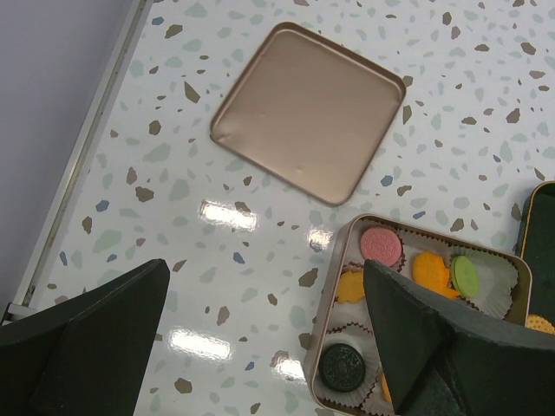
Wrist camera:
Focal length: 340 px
> Is the pink cookie's pixel x-coordinate greater than half the image width?
Yes
> Suppose the left side of the image were blacked out. Would the pink cookie be hidden?
No
